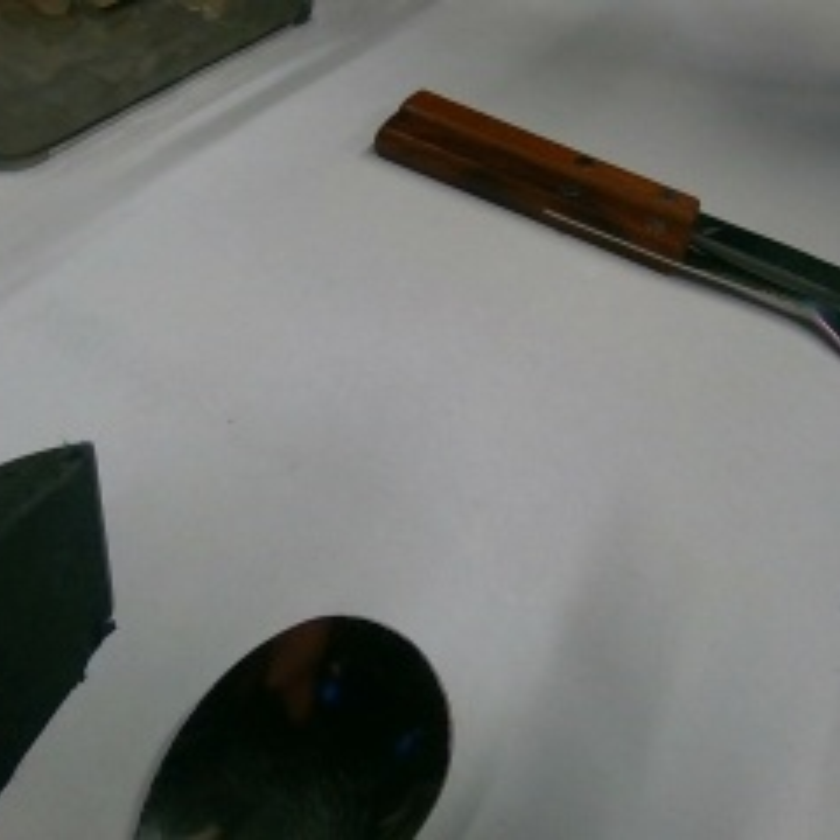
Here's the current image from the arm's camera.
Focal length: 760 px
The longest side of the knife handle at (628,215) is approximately 96 mm.
